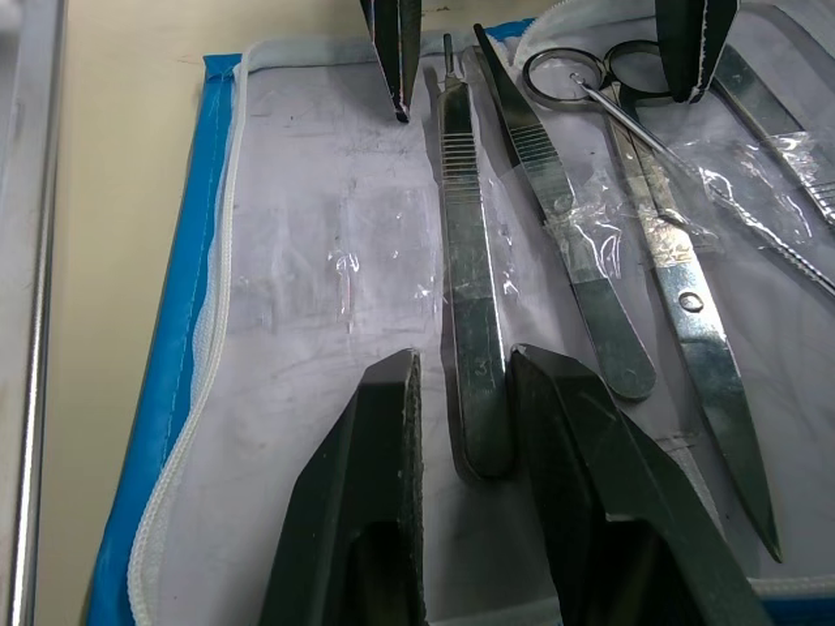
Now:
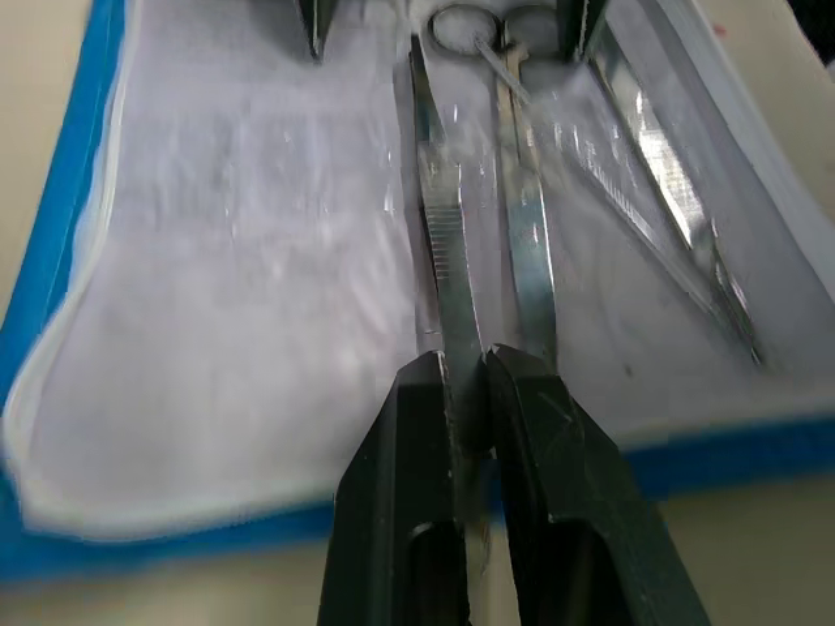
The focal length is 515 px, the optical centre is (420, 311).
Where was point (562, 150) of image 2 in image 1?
[715, 202]
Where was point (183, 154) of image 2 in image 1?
[293, 243]
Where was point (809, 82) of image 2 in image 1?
out of view
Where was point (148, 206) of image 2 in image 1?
[262, 303]
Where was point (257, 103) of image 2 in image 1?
[363, 181]
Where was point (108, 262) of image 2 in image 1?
[228, 368]
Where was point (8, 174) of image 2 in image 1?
[129, 276]
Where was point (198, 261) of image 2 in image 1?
[318, 362]
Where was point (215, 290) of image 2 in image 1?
[338, 394]
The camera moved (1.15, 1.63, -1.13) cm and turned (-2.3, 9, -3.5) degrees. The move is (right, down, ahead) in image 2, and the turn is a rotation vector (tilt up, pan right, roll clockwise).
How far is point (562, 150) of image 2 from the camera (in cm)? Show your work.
Match in image 1: (715, 202)
Lens distortion: small
Corrected for the turn = (715, 202) rotated by (2.3, -9, 3.5) degrees = (624, 204)
Disparity in x = 624 - 562 = 62 px
Pixels from centre = 624 - 420 = 204 px
Depth = (focal length * move right - pixels from centre * move ahead) / disparity = (515 * 1.15 - 204 * (-1.13)) / 62 = (592.25 - (-230.52)) / 62 = 822.77 / 62 = 13.3 cm
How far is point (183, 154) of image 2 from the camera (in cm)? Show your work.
Match in image 1: (293, 243)
Lens distortion: small
Corrected for the turn = (293, 243) rotated by (2.3, -9, 3.5) degrees = (207, 207)
Disparity in y = 207 - 154 = 53 px
Pixels from centre = 207 - 311 = -104 px
Depth = (focal length * move down - pixels from centre * move ahead) / disparity = (515 * 1.63 - (-104) * (-1.13)) / 53 = (839.45 - 117.52) / 53 = 721.93 / 53 = 13.6 cm
